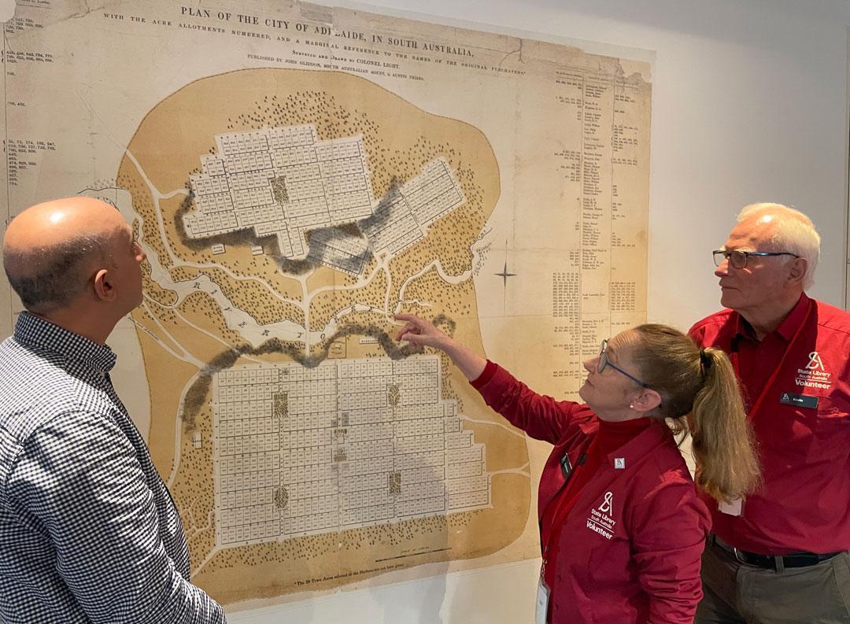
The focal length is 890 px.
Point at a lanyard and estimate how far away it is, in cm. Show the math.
Pixel: (560, 498)
Edge pixels: (541, 574), (597, 432)
Size in the image = sqrt((597 - 541)**2 + (574 - 432)**2) = 153 px
Actual size ~ 30.7 cm
Distance from the camera = focal length * actual size / size in the image = 890 * 30.7 / 153 = 178.6 cm
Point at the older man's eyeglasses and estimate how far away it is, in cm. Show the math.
Pixel: (742, 256)
Edge pixels: (714, 257), (799, 256)
Size in the image = sqrt((799 - 714)**2 + (257 - 256)**2) = 85 px
Actual size ~ 18.8 cm
Distance from the camera = focal length * actual size / size in the image = 890 * 18.8 / 85 = 196.8 cm
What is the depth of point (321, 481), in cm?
192.2
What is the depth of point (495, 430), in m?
2.11
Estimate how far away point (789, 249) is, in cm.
191.7
